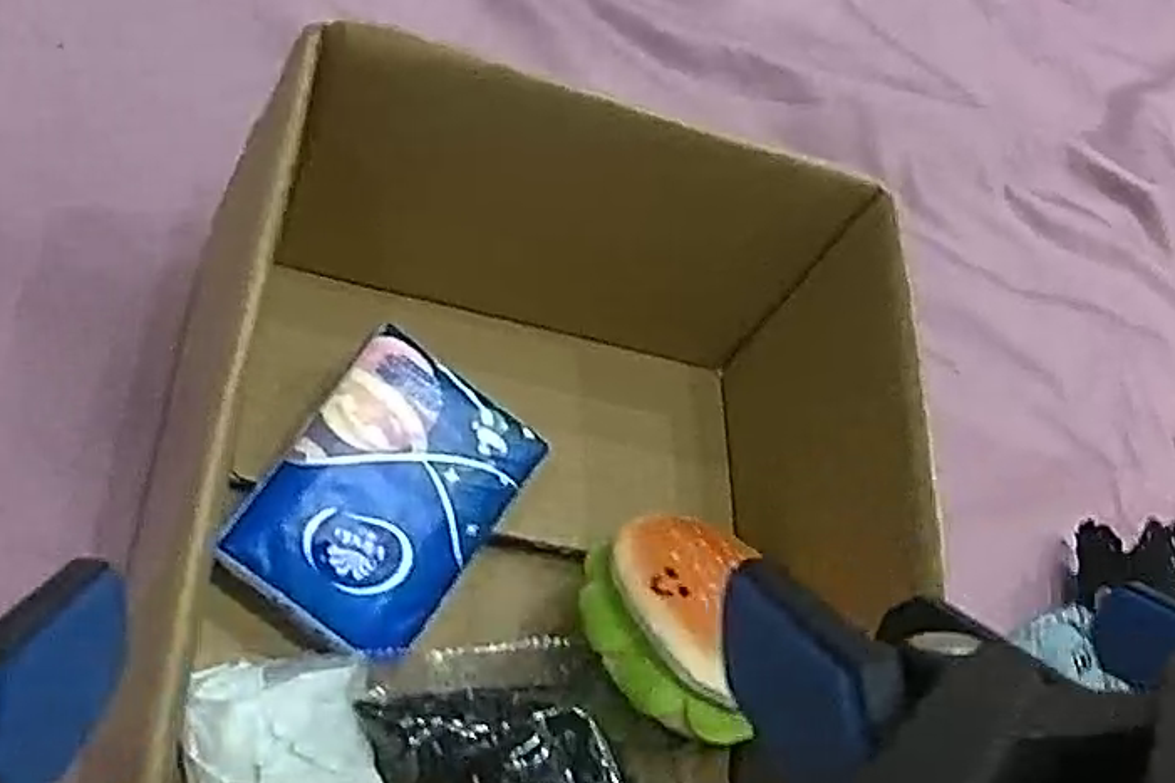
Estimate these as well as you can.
Someone directly in front of the camera, looking back at it, wants to face the blue packet seen at (384,517). Should they turn left or right? -> right
If I poke the left side of the white wad, as seen in the image, does it move closer to the burger plush? -> yes
Hooking the white wad and towing it leftward across the picture would take it which way, away from the centre or toward the centre? -> away from the centre
To slip past the blue packet seen at (384,517) without contact, should the gripper travel along the right or left part of the frame? -> right
For a loop over y counting down from height-1 in top-left-origin pixel coordinates, which is reached first, the blue packet seen at (384,517) or the white wad? -> the white wad
